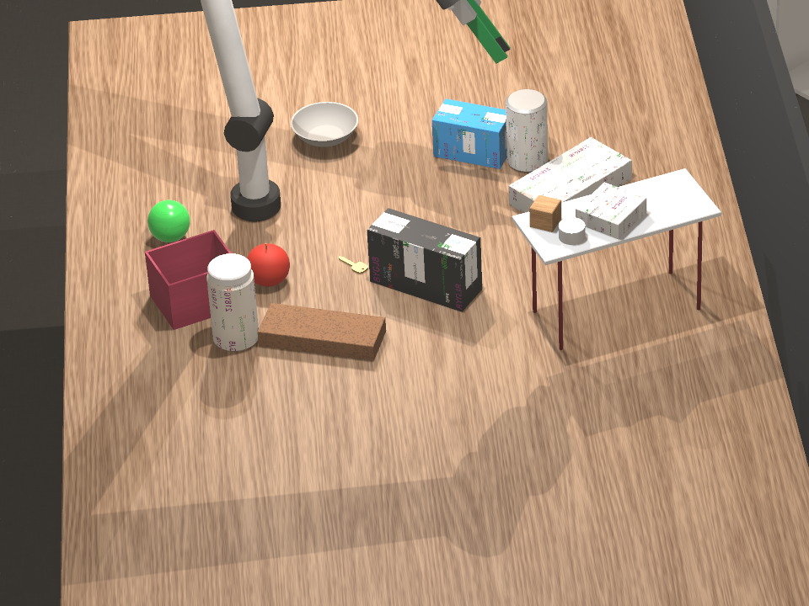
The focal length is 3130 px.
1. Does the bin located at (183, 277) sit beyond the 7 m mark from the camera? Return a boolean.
false
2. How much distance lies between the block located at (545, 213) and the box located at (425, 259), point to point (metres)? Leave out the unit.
0.24
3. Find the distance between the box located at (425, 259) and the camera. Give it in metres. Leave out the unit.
4.73
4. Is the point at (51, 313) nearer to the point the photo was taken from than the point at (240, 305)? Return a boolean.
false
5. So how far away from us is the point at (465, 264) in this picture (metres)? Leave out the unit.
4.71
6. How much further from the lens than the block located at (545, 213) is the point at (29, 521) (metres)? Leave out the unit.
0.75
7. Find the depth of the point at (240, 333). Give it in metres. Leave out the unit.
4.67
